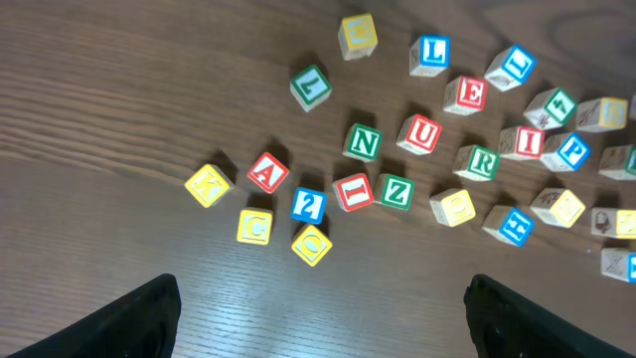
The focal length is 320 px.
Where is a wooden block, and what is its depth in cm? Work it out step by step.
Position in the image: (209, 184)
Edges: (195, 198), (222, 173)
Apparent span = sqrt((222 - 195)^2 + (198 - 173)^2) = 37 px
Real span ≈ 3.4 cm
Depth = focal length * real span / apparent span = 320 * 3.4 / 37 = 29.4 cm
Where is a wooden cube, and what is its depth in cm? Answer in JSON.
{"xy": [356, 34], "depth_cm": 31.3}
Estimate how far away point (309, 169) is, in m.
0.34
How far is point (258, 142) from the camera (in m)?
0.33
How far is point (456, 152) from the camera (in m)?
0.35
